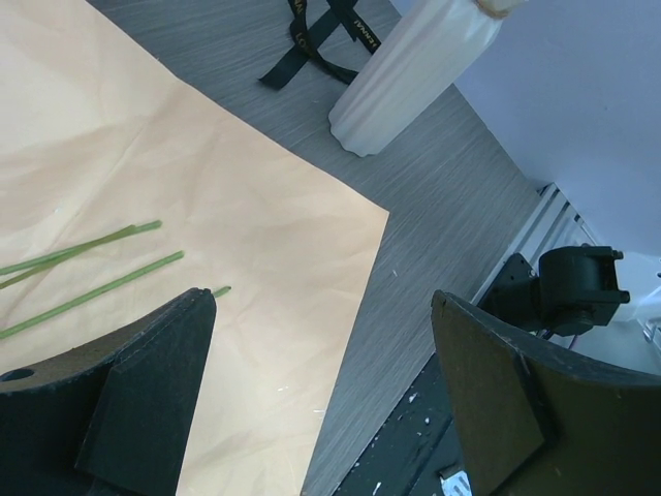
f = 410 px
Depth ordering question: point column 93, row 230 in front of point column 306, row 315 relative to the camera? (yes/no) Answer: yes
Point column 138, row 402 is how far from the camera? (in m) Answer: 0.089
If I'm looking through this camera, how far away is point column 129, row 55? (in m) Answer: 0.375
How far back from the lens is point column 600, row 277? (in m) Answer: 0.407
Depth reading at point column 156, row 19? (in m) Answer: 0.432
